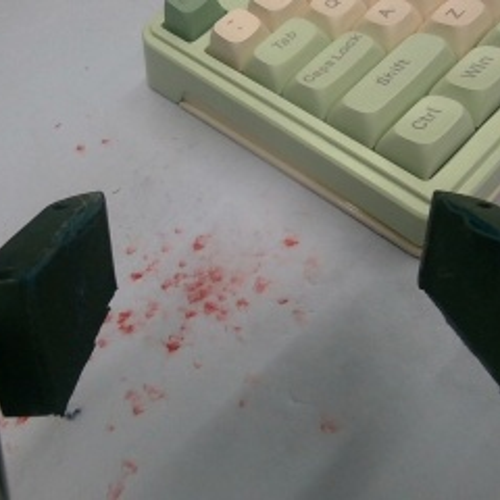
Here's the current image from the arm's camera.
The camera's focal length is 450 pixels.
Along the camera's viewing axis, the Ctrl key at (432,130) is 122mm out.
The keyboard at (398,98) appears at a camera distance of 130mm.
For the Ctrl key at (432,130), the width is 23mm.
